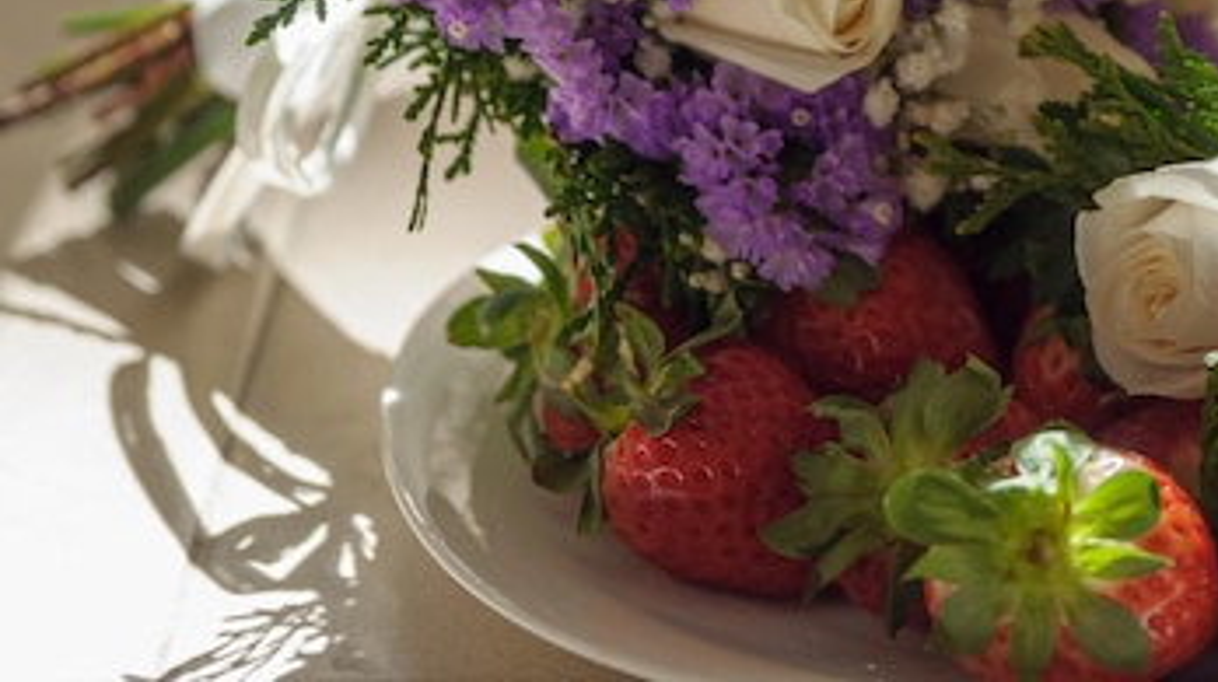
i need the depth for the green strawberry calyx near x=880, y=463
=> Approximately 77.8 centimetres.
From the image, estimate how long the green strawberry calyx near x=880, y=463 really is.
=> Approximately 4.3 centimetres.
